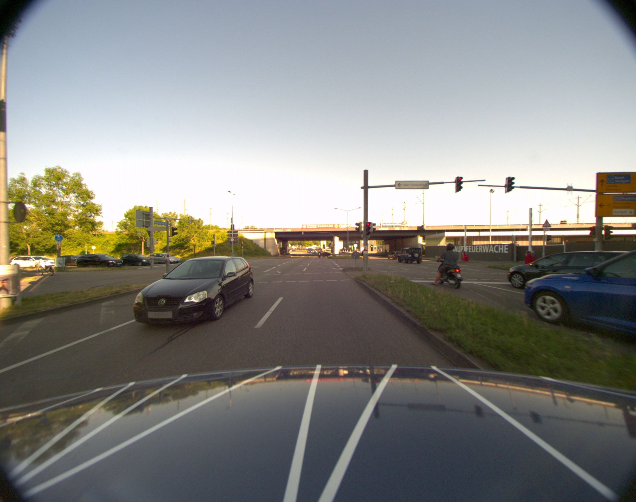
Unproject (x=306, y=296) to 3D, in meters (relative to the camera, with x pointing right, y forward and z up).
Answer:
(-0.47, 8.21, -1.59)

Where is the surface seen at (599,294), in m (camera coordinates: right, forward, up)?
(4.34, 3.46, -0.63)

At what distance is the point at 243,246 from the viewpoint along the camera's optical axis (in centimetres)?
4327

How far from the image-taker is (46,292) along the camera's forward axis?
9.24 m

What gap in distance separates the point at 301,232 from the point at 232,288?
2030 inches

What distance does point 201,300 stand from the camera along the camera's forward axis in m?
4.66

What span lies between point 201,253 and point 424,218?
50507 millimetres

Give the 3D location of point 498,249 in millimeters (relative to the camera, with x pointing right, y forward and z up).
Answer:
(24023, 29980, 501)

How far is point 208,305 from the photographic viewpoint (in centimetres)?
485

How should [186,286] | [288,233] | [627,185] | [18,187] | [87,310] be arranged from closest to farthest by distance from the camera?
[186,286], [87,310], [627,185], [18,187], [288,233]

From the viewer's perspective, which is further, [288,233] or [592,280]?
[288,233]

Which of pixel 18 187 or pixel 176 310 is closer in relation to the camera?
pixel 176 310

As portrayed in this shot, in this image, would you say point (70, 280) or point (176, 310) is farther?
point (70, 280)

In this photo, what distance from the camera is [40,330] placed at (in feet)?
17.1

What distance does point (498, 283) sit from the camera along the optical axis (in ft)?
35.1

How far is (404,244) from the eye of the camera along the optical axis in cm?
6078

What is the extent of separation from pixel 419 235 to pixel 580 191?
41.0 metres

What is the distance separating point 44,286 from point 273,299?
12.2 meters

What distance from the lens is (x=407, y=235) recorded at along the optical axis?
2236 inches

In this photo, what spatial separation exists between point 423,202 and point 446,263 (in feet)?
159

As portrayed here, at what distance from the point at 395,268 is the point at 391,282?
10.7 meters

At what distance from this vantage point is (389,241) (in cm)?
7354

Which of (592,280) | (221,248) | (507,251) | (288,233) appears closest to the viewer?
(592,280)
